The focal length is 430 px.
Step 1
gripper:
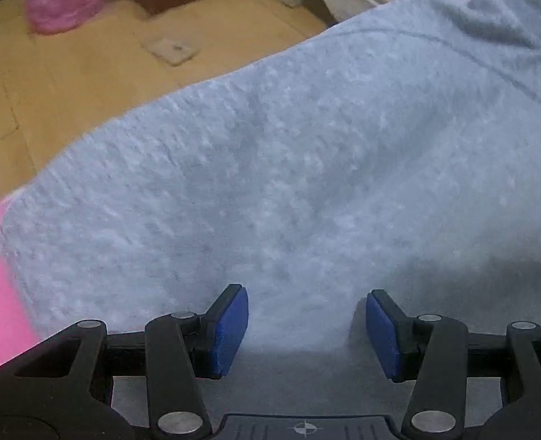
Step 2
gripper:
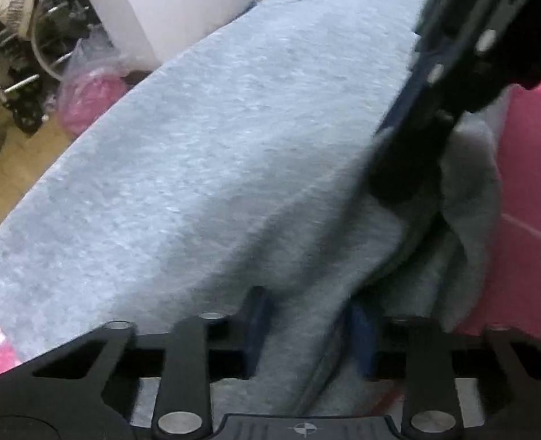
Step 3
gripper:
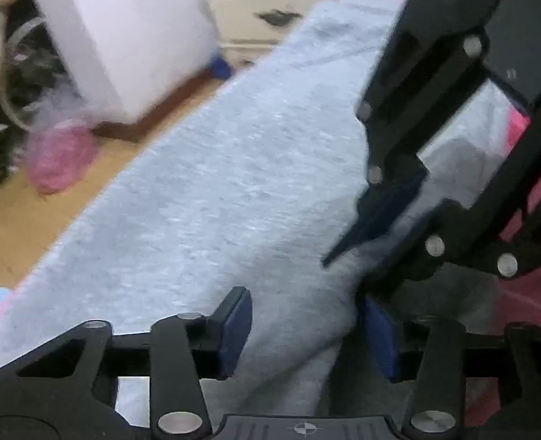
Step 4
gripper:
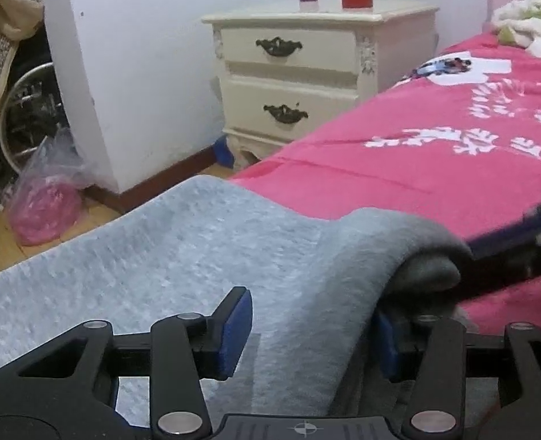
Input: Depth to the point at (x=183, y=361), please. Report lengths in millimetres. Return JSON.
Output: {"answer_mm": 85}
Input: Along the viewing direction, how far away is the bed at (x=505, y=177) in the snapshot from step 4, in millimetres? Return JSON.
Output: {"answer_mm": 346}
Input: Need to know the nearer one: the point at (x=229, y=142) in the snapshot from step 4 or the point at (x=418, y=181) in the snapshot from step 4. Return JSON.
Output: {"answer": "point at (x=418, y=181) in the snapshot from step 4"}
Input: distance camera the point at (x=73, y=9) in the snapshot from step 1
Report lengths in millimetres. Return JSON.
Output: {"answer_mm": 1044}
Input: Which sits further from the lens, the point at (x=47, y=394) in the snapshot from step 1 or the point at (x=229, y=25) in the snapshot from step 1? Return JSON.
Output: {"answer": "point at (x=229, y=25) in the snapshot from step 1"}
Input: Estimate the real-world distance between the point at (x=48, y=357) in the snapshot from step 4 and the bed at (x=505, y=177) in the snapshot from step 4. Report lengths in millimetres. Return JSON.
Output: {"answer_mm": 376}
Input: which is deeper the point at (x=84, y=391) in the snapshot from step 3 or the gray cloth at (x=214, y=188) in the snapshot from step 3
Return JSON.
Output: {"answer": "gray cloth at (x=214, y=188) in the snapshot from step 3"}
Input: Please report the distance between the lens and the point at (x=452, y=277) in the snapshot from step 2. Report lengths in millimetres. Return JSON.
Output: {"answer_mm": 163}
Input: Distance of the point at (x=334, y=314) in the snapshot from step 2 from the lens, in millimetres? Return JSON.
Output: {"answer_mm": 142}
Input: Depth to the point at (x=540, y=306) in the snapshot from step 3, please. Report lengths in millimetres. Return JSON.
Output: {"answer_mm": 185}
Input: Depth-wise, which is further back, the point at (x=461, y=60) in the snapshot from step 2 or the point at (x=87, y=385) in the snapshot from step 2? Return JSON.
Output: {"answer": "point at (x=461, y=60) in the snapshot from step 2"}
